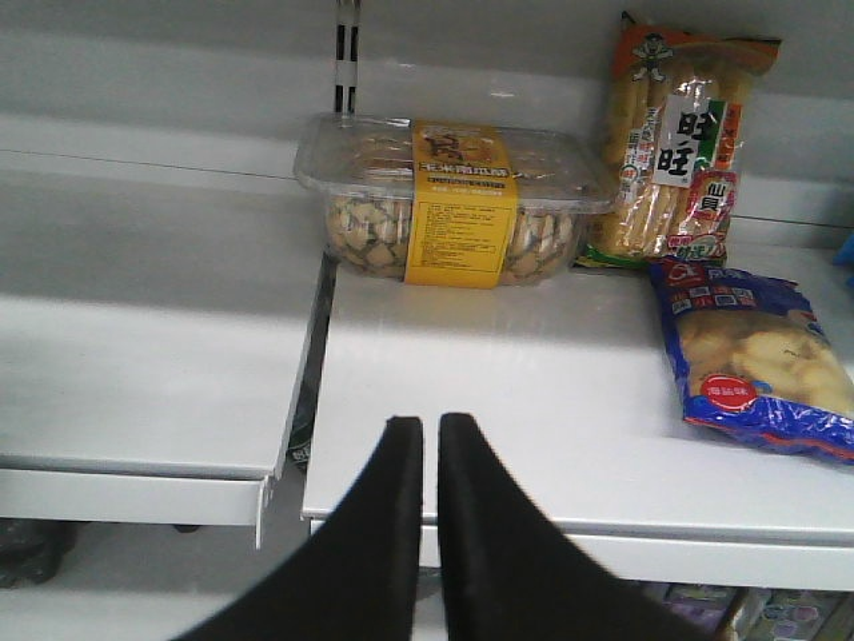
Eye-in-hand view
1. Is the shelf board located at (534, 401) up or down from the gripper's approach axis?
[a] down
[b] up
[a]
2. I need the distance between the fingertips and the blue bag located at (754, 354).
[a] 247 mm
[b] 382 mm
[b]
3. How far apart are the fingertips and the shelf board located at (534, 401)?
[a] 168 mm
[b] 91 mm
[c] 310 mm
[c]
